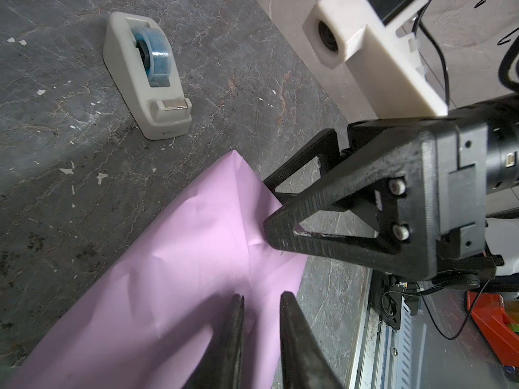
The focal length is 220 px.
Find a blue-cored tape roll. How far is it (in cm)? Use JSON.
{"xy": [151, 41], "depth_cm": 21.1}
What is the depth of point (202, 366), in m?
0.062
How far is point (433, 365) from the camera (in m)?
0.378
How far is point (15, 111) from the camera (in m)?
0.182
